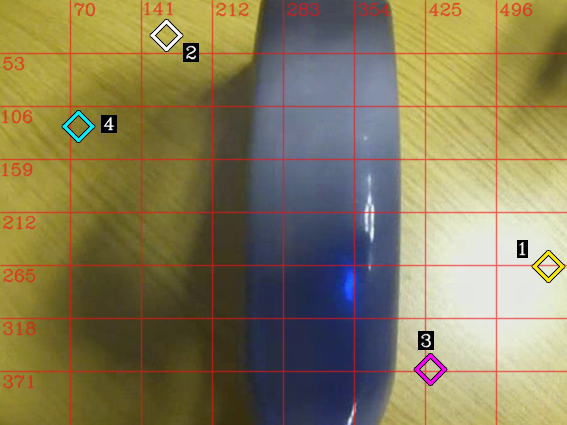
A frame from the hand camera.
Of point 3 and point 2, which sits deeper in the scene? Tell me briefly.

Farther: point 2

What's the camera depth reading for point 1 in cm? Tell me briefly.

Estimated at 13.7 cm.

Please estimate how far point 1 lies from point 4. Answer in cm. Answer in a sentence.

The distance is about 21.0 cm.

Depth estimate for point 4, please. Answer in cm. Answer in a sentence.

I'd say 15.8 cm.

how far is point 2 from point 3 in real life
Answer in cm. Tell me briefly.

Around 19.9 cm, point to point.

